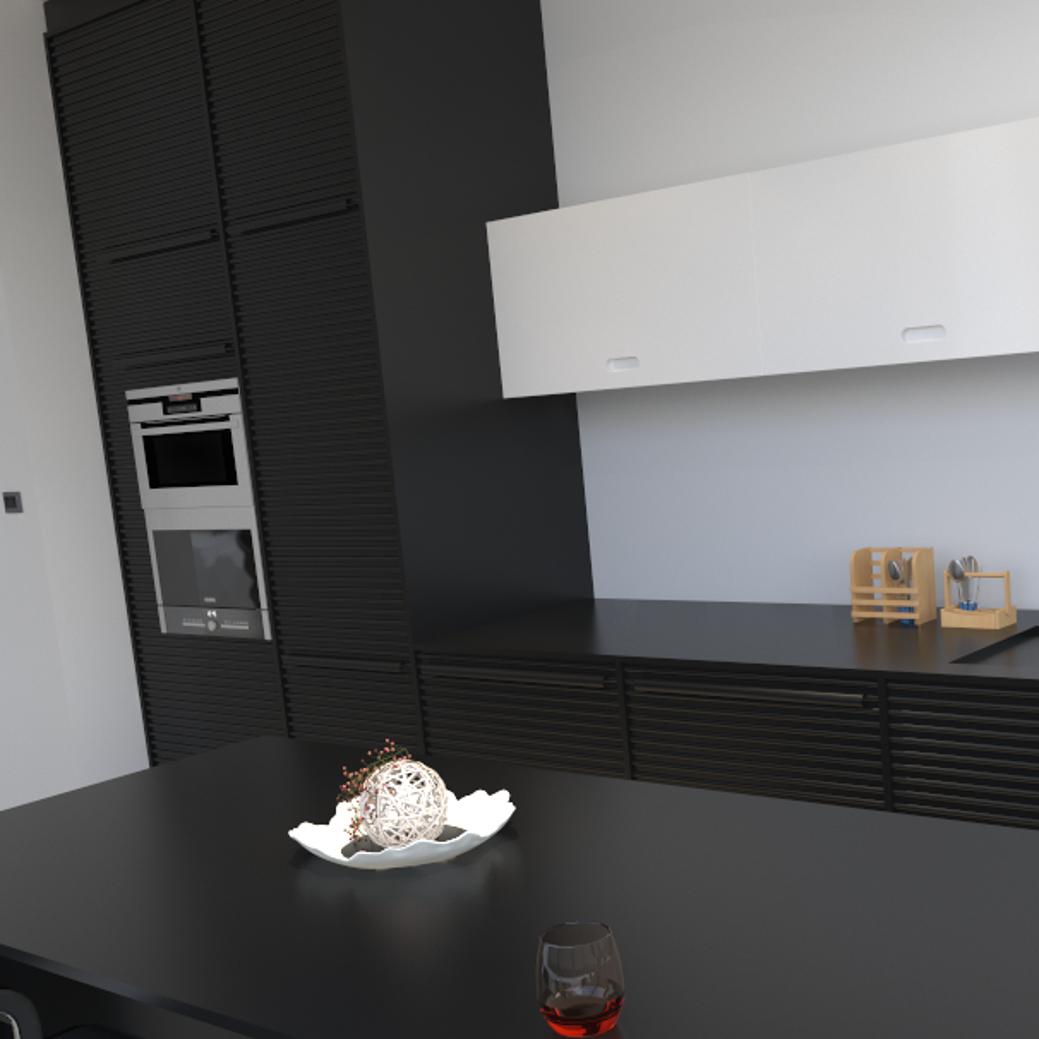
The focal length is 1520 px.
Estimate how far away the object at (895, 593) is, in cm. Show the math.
Edge pixels: (897, 559), (897, 621)
Actual size ≈ 16.1 cm
Size in pixels = 621 − 559 = 62 px
Distance from the camera = focal length × actual size / size in pixels = 1520 × 16.1 / 62 = 394.7 cm
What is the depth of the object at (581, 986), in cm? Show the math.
Edge pixels: (581, 922), (581, 1037)
Actual size ≈ 12.4 cm
Size in pixels = 1037 − 922 = 115 px
Distance from the camera = focal length × actual size / size in pixels = 1520 × 12.4 / 115 = 163.9 cm
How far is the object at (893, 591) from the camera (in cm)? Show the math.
Edge pixels: (850, 588), (935, 588)
Actual size ≈ 22.5 cm
Size in pixels = 935 − 850 = 85 px
Distance from the camera = focal length × actual size / size in pixels = 1520 × 22.5 / 85 = 402.4 cm
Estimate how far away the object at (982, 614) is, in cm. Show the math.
Edge pixels: (940, 609), (1016, 609)
Actual size ≈ 19.0 cm
Size in pixels = 1016 − 940 = 76 px
Distance from the camera = focal length × actual size / size in pixels = 1520 × 19.0 / 76 = 380.0 cm
